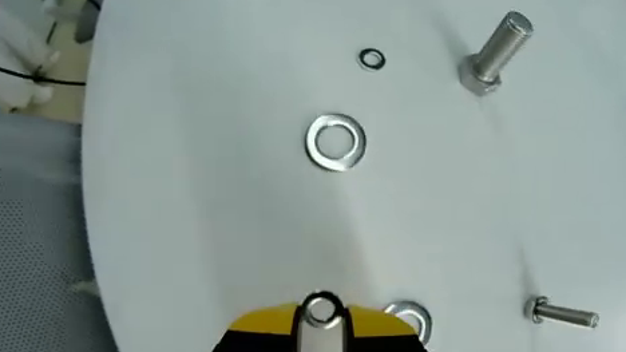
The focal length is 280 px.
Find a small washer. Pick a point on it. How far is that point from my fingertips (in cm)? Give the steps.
Where the fingertips would meet: at (319, 313), depth ~ 12.5 cm
Small washer: at (325, 121), depth ~ 16.4 cm
Forward = object depth - fingertip depth = 16.4 - 12.5 = 3.9 cm
Right of the fingertips ~ 0.4 cm
Down from the fingertips ~ -9.9 cm
Straight-line distance = sqrt(forward**2 + right**2 + down**2) = sqrt(3.9**2 + 0.4**2 + (-9.9)**2) = 10.6 cm
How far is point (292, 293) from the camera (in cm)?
14.5
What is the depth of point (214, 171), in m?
0.16
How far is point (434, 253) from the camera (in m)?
0.15
